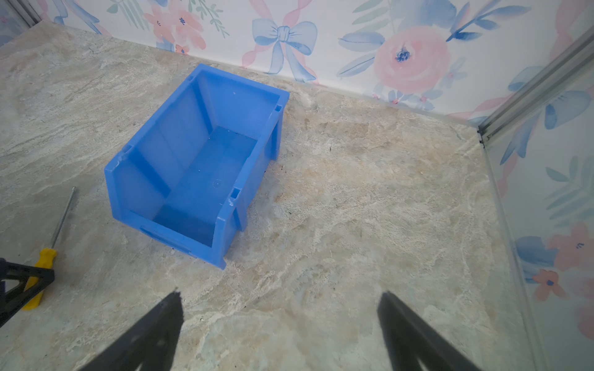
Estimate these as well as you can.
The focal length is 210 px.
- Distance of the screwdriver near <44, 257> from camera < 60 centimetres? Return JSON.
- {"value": true}
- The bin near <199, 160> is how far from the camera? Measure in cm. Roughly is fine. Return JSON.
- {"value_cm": 38}
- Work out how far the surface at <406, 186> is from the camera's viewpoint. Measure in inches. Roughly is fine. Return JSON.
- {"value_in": 15}
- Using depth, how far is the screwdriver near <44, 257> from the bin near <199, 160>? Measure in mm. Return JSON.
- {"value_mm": 237}
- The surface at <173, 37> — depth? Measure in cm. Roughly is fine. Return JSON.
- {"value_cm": 52}
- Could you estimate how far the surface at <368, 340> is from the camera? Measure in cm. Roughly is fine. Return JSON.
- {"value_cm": 27}
